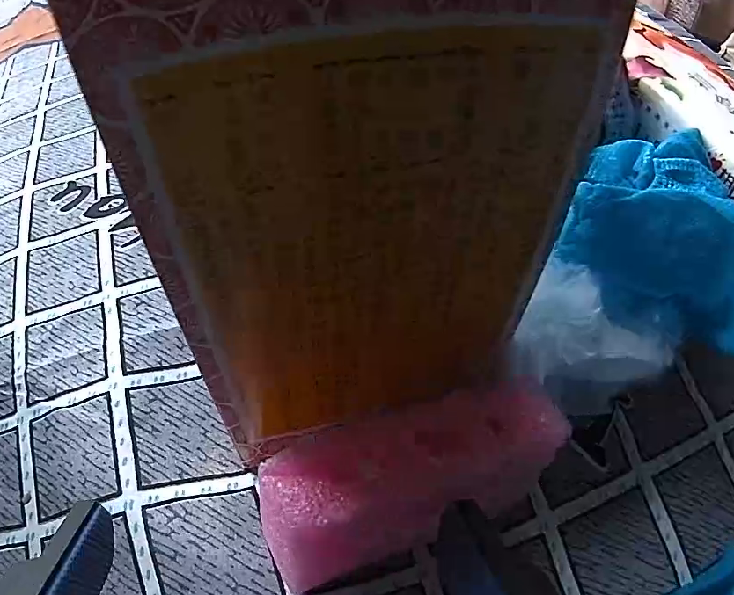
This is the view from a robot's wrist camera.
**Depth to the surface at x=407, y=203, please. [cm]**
8.2 cm or so.

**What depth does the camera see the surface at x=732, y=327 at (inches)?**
It's about 5.1 in away.

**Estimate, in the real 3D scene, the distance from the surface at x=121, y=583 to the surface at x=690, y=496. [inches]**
approx 7.1 in

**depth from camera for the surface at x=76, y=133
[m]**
Estimated at 0.255 m.

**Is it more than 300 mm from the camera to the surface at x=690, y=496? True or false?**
false

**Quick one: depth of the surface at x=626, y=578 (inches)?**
Its depth is about 5.2 in.

